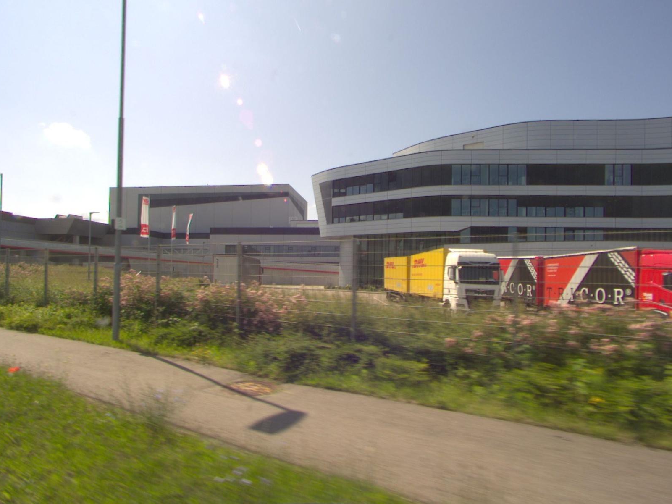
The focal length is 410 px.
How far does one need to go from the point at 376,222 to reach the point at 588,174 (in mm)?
28102

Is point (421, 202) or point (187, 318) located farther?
point (421, 202)

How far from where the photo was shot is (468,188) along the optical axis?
5627 centimetres

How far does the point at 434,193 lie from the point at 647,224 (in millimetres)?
26978

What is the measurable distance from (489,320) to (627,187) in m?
61.5

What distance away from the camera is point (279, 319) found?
25.4 ft

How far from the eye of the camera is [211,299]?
27.9 ft

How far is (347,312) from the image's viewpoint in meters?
7.43

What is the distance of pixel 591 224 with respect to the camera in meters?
55.7

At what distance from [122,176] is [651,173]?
66.2 meters

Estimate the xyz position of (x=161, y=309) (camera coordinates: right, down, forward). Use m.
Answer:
(-3.84, 1.22, 8.84)

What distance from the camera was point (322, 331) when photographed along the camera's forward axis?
710cm

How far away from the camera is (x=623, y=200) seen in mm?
56177

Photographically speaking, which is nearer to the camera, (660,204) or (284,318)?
(284,318)

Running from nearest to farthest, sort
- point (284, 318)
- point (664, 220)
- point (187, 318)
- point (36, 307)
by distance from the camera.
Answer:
point (284, 318)
point (187, 318)
point (36, 307)
point (664, 220)

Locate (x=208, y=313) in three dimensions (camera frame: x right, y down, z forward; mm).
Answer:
(-2665, 1229, 8477)

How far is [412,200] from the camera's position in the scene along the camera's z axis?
58.5 metres

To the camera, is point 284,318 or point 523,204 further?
point 523,204

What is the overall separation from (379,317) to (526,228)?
56752mm

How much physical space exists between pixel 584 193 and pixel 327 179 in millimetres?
36086

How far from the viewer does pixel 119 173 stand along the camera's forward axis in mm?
8434

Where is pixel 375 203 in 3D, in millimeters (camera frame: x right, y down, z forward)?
(5854, -6911, 61988)

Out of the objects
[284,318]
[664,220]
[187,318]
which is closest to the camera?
[284,318]
